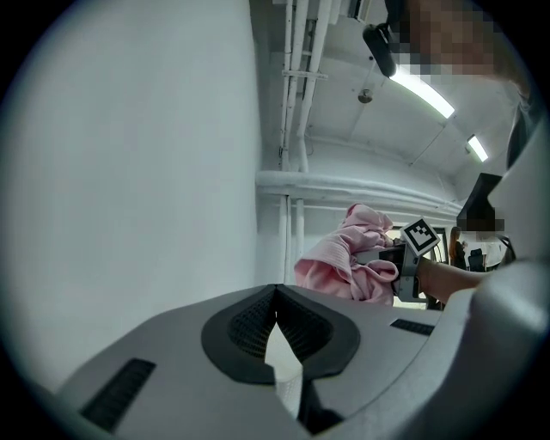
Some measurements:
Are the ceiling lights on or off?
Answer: On
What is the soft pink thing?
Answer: It is a crumpled piece of pink fabric.
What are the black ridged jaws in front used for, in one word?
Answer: Gripping
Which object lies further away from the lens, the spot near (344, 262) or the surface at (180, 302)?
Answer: The surface at (180, 302)
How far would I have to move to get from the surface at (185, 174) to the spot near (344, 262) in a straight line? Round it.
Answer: 0.41 m
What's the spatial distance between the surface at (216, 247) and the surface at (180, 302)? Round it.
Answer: 0.26 m
